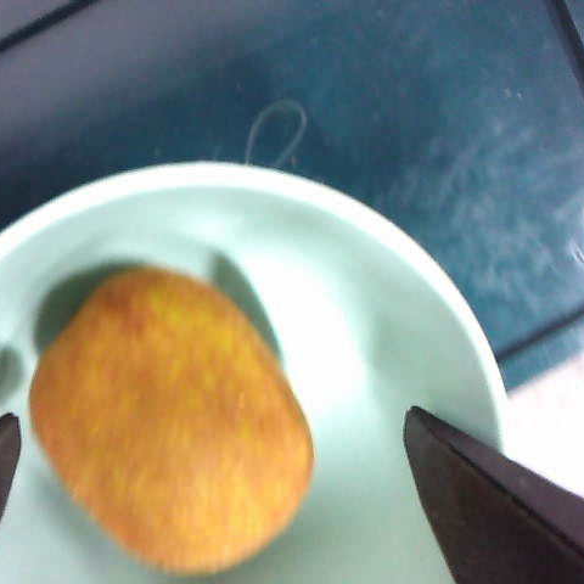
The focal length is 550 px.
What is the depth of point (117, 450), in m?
0.12
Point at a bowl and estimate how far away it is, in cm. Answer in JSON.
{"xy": [374, 337], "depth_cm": 14.2}
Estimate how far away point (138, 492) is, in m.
0.12
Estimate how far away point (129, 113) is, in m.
0.15
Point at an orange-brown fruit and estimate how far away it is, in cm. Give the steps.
Location: (172, 428)
Edge pixels: (73, 320), (281, 528)
Apparent size = sqrt((281 - 73)^2 + (528 - 320)^2) = 294 px
Actual size: about 6.6 cm
Depth = focal length * actual size / apparent size = 550 * 6.6 / 294 = 12.3 cm
